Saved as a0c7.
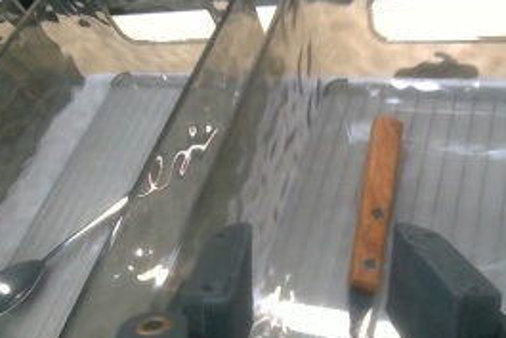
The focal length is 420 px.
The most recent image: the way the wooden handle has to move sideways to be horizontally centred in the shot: left.
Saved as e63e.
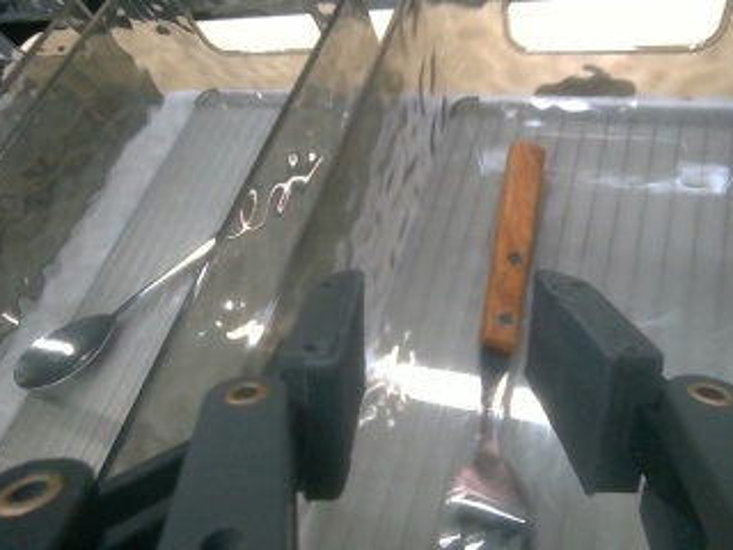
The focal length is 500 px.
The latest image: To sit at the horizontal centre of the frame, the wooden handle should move left.
